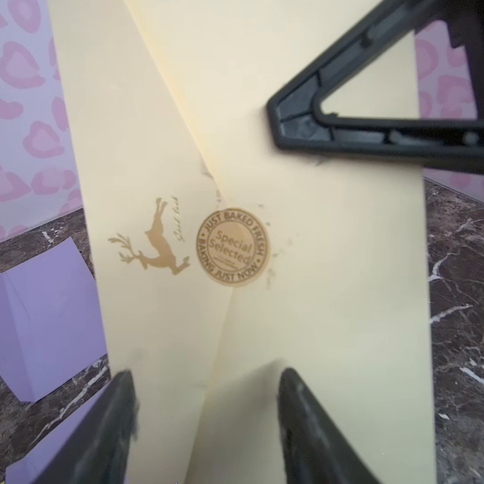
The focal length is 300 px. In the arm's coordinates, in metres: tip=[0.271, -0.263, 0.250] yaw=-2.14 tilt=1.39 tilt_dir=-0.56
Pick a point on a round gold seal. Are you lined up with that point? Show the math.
Round gold seal: at (233, 249)
Where the gripper would land if it went straight down: (205, 391)
Offset right in the image ≈ 0.011 m
Offset up in the image ≈ 0.026 m
Image right, in the arm's axes = (cos(yaw), sin(yaw)) = (cos(-2.14), sin(-2.14)) = (-0.539, -0.842)
Image up, in the arm's axes = (-sin(yaw), cos(yaw)) = (0.842, -0.539)
Move = offset right · image right + offset up · image up = 0.011 · (-0.539, -0.842) + 0.026 · (0.842, -0.539) = (0.016, -0.023) m
Target = tip + move = (0.271, -0.263) + (0.016, -0.023) = (0.287, -0.286) m
Length of the move = √(0.016² + (-0.023)²) = 0.028 m
Lined up (within 0.02 m)? 0.028 ≥ 0.02, so no
